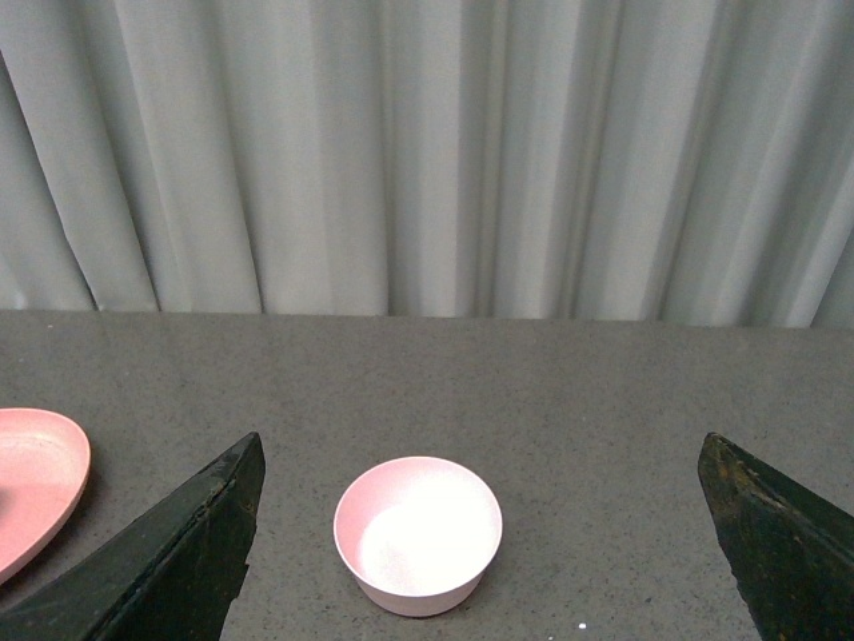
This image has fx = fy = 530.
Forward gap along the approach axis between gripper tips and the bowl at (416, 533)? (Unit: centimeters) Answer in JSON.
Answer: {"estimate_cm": 20.8}
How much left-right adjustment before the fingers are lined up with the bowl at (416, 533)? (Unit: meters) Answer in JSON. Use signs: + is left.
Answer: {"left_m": 0.017}
